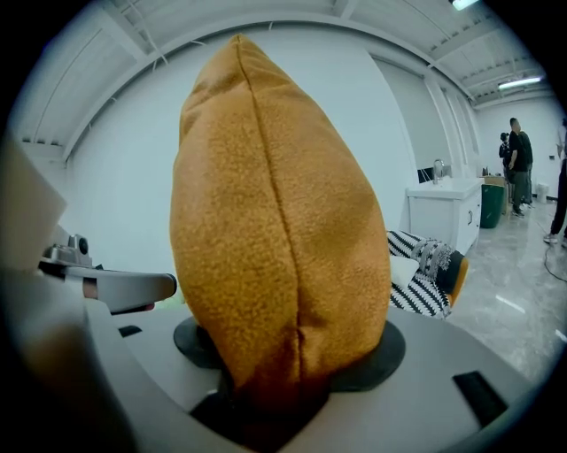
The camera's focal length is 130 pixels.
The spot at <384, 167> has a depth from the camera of 88.4 centimetres.
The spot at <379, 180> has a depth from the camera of 90.0 centimetres.
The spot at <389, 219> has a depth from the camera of 98.2 centimetres.
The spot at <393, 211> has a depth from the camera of 97.3 centimetres.
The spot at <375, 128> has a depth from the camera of 80.9 centimetres.
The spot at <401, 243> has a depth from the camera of 72.9 centimetres.
